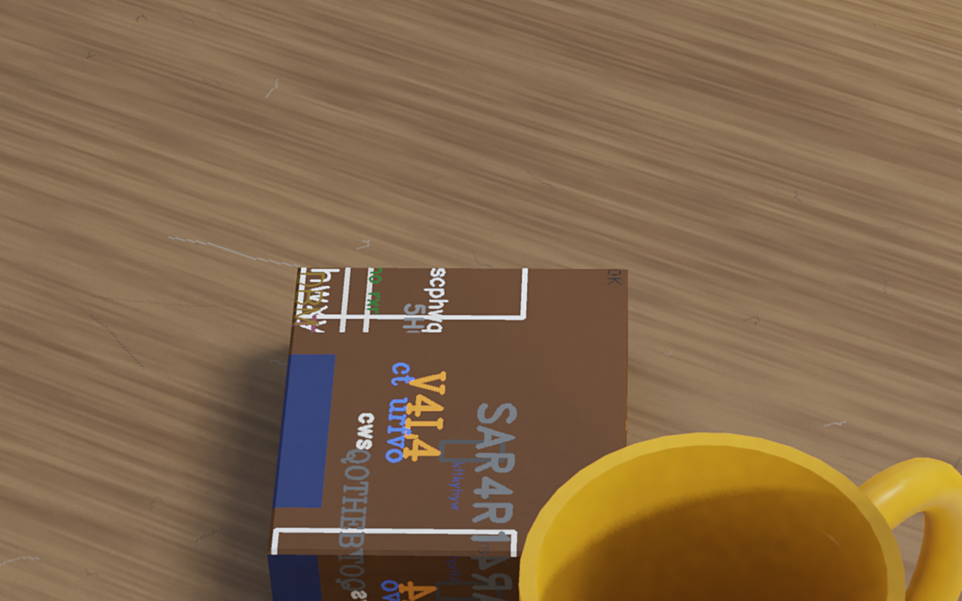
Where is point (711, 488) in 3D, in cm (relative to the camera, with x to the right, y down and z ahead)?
(4.3, 3.5, 61.2)

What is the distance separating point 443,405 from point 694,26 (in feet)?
0.53

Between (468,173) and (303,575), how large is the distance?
0.14 meters

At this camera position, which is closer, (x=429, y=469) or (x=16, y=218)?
(x=429, y=469)

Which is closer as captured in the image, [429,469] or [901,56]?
[429,469]

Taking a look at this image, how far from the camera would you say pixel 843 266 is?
765 mm

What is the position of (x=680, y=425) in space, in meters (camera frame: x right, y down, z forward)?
(0.044, 0.028, 0.732)

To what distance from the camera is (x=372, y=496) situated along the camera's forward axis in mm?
688

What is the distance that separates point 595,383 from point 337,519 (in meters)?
0.07

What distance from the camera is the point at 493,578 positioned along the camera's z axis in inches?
26.84

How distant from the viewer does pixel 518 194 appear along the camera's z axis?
0.78 m

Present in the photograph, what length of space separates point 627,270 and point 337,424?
7.7 centimetres

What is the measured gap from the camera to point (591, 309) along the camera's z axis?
2.370ft

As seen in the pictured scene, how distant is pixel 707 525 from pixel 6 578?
0.557ft

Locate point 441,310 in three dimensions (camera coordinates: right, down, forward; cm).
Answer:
(-0.9, 0.2, 72.4)

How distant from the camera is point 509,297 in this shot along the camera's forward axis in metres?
0.73

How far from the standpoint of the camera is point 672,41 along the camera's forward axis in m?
0.82

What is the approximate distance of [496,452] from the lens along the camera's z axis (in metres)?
0.69

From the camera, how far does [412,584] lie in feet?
2.24

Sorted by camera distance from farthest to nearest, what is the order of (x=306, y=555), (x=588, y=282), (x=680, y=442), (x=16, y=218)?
(x=16, y=218) > (x=588, y=282) > (x=306, y=555) > (x=680, y=442)

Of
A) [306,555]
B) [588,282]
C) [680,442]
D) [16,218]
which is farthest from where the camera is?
[16,218]

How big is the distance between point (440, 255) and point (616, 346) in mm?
72

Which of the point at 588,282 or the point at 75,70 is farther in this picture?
the point at 75,70
